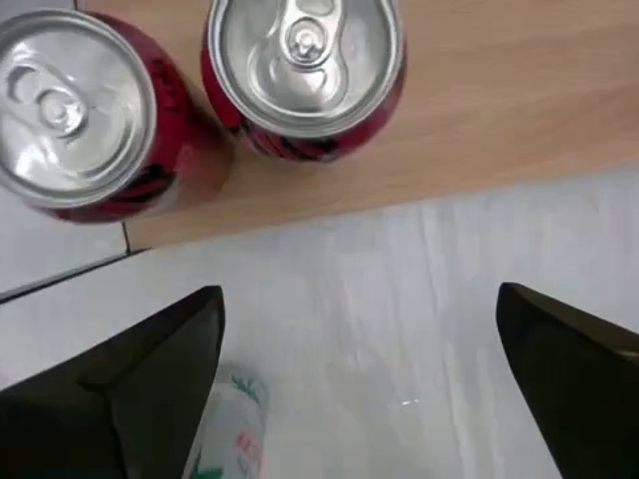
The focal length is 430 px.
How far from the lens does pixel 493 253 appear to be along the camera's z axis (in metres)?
0.302

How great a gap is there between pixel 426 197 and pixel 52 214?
18.8 cm

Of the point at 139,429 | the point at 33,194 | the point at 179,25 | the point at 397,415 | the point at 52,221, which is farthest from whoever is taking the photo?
the point at 397,415

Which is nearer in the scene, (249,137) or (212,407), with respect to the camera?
(249,137)

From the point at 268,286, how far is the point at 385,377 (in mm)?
106

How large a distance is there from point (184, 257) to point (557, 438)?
250 millimetres

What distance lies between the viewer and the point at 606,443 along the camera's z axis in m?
0.073

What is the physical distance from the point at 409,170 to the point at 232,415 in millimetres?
171

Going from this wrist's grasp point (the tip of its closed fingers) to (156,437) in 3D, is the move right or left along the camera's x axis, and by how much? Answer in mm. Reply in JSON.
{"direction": "left", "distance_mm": 38}

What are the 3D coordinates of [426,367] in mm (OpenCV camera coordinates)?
(77, 92, 308)

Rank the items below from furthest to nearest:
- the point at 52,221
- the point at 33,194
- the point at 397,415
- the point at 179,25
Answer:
the point at 397,415
the point at 52,221
the point at 179,25
the point at 33,194

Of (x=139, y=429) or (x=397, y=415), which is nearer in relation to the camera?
(x=139, y=429)

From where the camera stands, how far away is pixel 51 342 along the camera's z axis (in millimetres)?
293

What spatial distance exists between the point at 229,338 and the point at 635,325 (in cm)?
29.5

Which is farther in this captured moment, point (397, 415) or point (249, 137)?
point (397, 415)

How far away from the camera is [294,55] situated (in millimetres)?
120

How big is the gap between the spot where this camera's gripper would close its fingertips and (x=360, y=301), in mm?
194

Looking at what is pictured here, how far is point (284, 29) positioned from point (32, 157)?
79mm

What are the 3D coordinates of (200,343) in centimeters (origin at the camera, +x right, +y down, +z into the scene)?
(-2.4, 2.1, 8.8)

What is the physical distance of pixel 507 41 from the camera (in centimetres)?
24.4

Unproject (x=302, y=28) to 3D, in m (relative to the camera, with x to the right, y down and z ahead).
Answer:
(-0.005, -0.059, 0.120)

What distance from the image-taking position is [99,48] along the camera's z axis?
0.120m

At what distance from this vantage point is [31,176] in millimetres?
121

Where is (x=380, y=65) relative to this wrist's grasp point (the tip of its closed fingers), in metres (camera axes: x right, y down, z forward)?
(0.007, -0.068, 0.013)

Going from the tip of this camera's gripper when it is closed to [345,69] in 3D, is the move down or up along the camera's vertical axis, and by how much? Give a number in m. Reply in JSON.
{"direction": "up", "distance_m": 0.066}

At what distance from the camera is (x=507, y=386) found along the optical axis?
1.026 feet

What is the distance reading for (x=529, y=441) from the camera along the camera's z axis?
1.042ft
